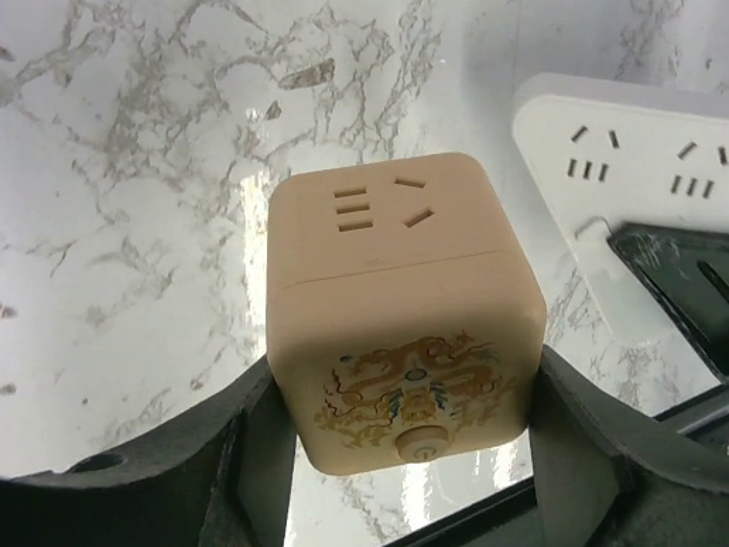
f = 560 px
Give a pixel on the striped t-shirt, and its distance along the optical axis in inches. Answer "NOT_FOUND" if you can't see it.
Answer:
NOT_FOUND
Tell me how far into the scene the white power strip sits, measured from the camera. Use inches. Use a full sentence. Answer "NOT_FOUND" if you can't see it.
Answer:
The white power strip has a depth from the camera of 8.2 inches.
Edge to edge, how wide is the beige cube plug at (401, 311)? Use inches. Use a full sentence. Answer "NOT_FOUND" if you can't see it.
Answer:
The real width of the beige cube plug at (401, 311) is roughly 2.1 inches.
